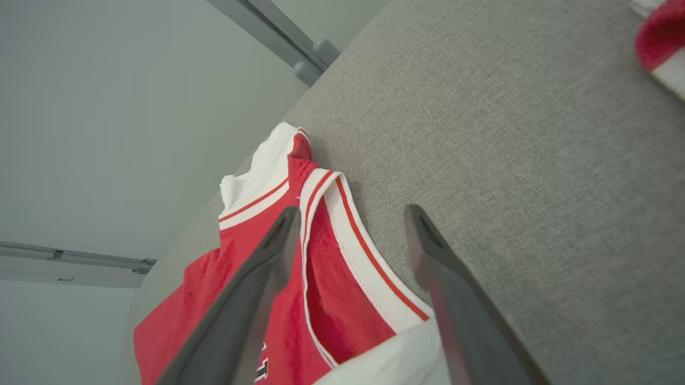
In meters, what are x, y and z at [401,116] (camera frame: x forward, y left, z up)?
(0.195, -0.044, 0.056)

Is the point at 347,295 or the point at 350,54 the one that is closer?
the point at 347,295

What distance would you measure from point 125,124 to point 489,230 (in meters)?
0.787

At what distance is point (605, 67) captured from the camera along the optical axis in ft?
0.405

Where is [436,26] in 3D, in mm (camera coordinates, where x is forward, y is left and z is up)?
(206, -76, 131)

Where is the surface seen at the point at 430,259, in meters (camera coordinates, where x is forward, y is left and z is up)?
(0.079, -0.027, -0.020)

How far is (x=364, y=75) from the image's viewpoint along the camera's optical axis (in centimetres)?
24.6

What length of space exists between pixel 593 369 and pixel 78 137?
907 millimetres

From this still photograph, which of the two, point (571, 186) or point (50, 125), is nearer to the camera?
point (571, 186)

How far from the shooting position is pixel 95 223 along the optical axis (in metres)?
0.819

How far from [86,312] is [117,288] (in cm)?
11.0

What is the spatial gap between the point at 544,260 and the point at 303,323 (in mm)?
150

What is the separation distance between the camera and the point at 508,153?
14.0 centimetres

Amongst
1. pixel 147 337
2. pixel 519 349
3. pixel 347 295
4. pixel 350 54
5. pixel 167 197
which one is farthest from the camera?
pixel 167 197

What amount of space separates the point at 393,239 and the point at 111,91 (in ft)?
2.312

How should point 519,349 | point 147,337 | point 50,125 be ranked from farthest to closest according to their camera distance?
point 50,125 → point 147,337 → point 519,349

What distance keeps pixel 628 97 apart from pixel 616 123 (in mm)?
14

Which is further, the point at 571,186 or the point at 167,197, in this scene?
the point at 167,197

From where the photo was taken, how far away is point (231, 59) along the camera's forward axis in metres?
0.581

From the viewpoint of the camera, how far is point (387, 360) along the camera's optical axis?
12.5cm

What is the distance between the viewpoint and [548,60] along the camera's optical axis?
0.142 metres

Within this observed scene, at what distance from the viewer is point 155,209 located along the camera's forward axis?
0.856 metres

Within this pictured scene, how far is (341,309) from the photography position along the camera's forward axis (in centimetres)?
16.4
